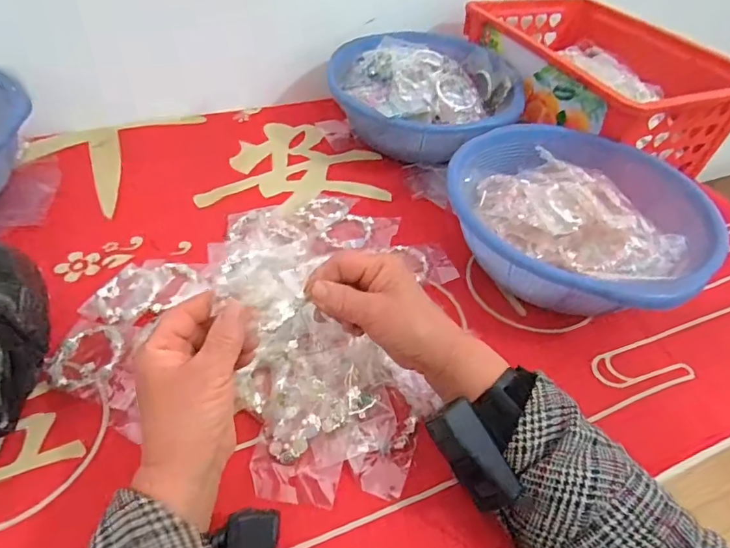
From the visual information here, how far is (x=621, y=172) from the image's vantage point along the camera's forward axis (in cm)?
53.9

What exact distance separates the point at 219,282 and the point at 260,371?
0.369 ft

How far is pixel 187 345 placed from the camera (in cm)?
30.6

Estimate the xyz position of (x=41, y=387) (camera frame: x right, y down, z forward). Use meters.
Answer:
(-0.261, 0.091, 0.378)

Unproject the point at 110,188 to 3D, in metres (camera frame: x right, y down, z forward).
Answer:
(-0.310, -0.104, 0.572)

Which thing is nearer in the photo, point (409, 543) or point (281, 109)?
point (409, 543)

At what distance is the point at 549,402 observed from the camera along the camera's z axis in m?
0.31

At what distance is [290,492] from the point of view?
0.34 metres

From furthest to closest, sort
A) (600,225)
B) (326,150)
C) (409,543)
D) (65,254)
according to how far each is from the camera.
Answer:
(326,150), (65,254), (600,225), (409,543)

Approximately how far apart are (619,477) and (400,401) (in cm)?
16.3

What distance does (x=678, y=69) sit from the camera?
25.95 inches

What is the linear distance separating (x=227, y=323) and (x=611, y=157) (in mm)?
477

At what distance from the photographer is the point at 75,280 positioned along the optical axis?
1.538ft

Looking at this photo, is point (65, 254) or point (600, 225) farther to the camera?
point (65, 254)

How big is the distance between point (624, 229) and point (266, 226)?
13.87 inches

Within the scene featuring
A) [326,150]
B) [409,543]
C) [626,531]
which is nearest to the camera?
[626,531]

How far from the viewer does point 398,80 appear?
0.59m

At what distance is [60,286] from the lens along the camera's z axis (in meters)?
0.46

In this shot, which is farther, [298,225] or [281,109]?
[281,109]

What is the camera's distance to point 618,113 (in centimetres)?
52.8

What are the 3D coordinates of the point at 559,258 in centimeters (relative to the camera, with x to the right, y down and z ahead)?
(18.4, -1.5, 43.9)

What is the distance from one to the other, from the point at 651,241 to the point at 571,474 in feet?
0.88

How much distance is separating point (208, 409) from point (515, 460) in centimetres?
19.5
